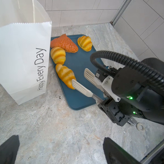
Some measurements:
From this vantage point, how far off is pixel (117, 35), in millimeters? 745mm.
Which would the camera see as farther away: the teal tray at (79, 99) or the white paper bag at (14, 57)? The teal tray.
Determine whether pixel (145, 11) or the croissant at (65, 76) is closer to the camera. The croissant at (65, 76).
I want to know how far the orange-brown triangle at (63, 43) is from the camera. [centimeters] 45.1cm.
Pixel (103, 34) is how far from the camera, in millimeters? 689mm.
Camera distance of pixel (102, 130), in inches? 15.2in.
